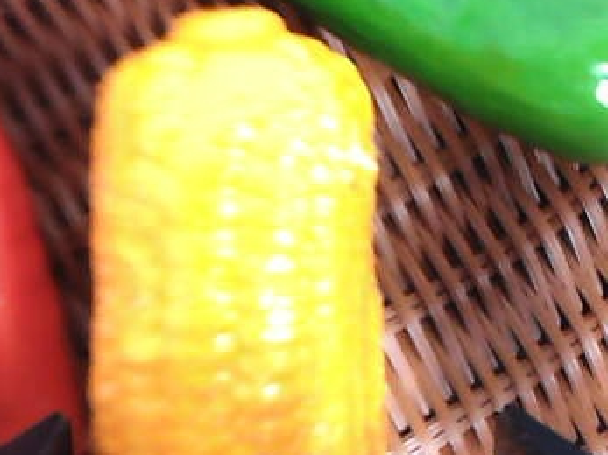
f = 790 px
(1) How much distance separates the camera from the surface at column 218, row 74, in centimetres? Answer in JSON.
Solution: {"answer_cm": 11.1}
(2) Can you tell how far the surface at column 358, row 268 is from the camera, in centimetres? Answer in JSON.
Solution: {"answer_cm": 11.9}
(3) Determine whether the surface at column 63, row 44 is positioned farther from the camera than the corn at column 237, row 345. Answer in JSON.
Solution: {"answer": true}
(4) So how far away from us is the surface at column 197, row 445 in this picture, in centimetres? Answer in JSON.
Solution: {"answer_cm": 11.0}
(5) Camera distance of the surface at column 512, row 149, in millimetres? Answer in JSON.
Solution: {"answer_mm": 163}
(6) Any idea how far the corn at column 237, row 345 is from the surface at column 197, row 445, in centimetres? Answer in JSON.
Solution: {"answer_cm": 1.5}
